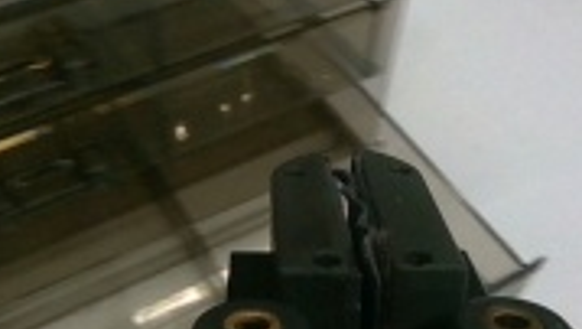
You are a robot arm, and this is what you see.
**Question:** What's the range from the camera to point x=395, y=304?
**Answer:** 0.079 m

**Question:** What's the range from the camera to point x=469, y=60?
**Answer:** 0.305 m

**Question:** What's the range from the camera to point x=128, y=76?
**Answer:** 0.176 m

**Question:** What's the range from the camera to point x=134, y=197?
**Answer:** 0.241 m

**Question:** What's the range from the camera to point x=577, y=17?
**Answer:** 0.330 m

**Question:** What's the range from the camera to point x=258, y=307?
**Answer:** 0.076 m

